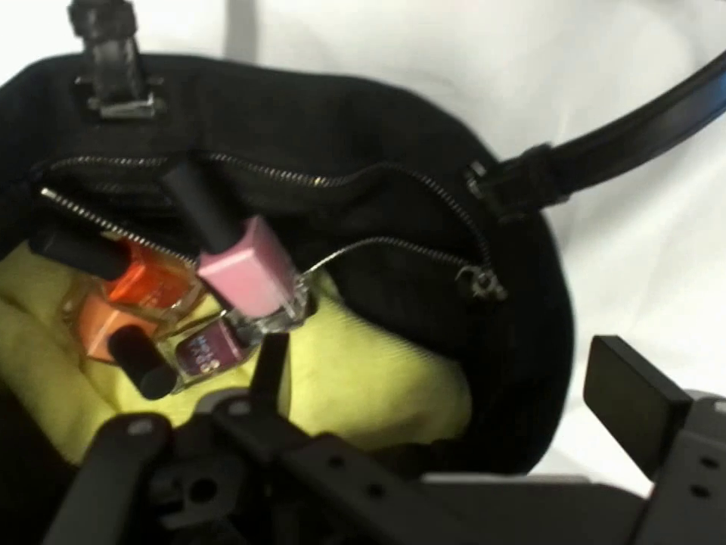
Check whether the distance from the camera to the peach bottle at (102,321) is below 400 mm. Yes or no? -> yes
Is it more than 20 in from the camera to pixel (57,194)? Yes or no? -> no
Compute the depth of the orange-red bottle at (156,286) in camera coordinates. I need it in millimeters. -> Roughly 245 mm.
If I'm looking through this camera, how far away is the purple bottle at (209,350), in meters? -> I'd estimate 0.253 m.
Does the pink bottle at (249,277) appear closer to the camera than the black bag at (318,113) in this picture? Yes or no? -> no
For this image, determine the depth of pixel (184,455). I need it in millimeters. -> 108 mm.
